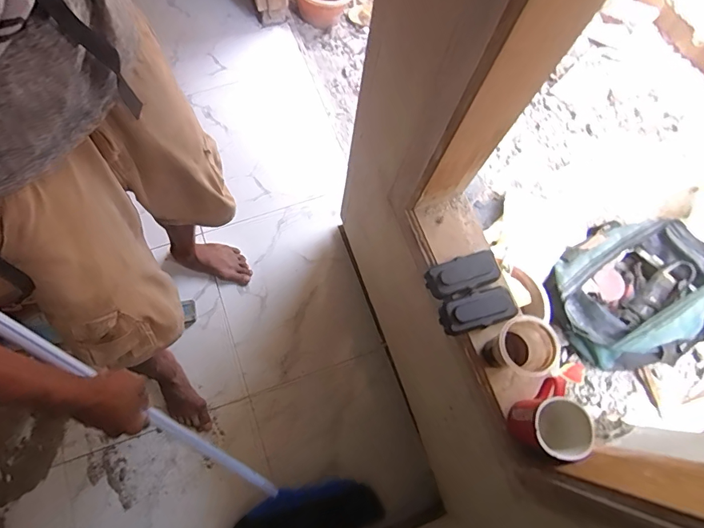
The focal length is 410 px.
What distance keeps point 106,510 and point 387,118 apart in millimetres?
1112

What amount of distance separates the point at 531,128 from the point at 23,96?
58.55 inches

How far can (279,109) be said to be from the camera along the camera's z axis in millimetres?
1369

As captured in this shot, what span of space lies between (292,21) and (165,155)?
1.057 meters

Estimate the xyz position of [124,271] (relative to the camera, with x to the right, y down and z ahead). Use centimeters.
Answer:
(-34.3, 1.1, 59.6)

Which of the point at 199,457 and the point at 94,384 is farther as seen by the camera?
the point at 199,457

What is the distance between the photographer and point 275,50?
1423 mm

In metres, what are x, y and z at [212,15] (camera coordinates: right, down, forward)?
(-0.495, -0.874, 1.423)

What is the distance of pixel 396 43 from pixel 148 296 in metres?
0.532

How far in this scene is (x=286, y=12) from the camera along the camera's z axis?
141.0cm

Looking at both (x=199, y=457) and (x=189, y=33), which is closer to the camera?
(x=199, y=457)

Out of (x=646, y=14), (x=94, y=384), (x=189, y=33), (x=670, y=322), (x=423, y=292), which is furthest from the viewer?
(x=646, y=14)

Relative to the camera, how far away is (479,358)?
0.600 meters

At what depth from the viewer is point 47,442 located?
99.6 centimetres

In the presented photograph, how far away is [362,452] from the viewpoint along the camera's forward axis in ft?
3.490

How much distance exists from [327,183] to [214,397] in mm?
708

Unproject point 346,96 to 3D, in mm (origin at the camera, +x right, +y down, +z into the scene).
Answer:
(-24, -556, 1382)

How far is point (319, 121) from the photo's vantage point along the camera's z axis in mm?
1357

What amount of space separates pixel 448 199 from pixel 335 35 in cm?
107.7

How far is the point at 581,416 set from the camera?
504 mm

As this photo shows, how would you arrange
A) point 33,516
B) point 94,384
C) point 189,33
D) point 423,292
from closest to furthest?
point 94,384
point 423,292
point 33,516
point 189,33

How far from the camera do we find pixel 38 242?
467mm

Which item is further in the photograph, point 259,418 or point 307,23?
point 307,23
